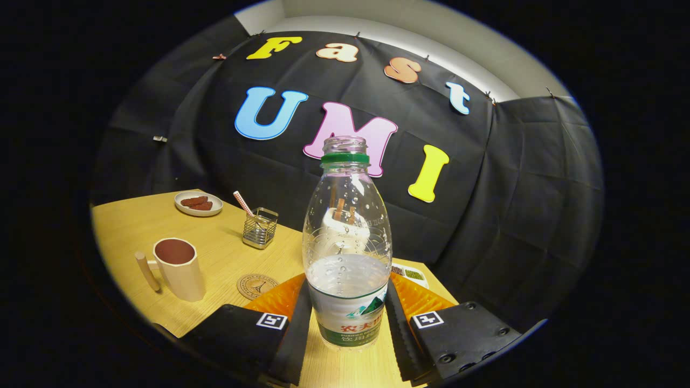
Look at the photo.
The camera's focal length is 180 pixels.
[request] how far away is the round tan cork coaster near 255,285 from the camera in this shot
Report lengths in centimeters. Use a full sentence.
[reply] The round tan cork coaster near 255,285 lies at roughly 25.7 centimeters from the camera.
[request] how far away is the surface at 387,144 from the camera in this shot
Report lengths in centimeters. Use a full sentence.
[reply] The surface at 387,144 lies at roughly 71.7 centimeters from the camera.
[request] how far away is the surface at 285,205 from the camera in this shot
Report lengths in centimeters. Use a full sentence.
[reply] The surface at 285,205 lies at roughly 71.3 centimeters from the camera.
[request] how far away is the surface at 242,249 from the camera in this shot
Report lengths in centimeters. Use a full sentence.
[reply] The surface at 242,249 lies at roughly 36.7 centimeters from the camera.
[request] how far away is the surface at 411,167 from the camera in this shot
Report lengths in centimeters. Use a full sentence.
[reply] The surface at 411,167 lies at roughly 73.9 centimeters from the camera.
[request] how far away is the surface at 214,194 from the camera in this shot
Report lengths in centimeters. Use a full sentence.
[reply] The surface at 214,194 lies at roughly 68.9 centimeters from the camera.
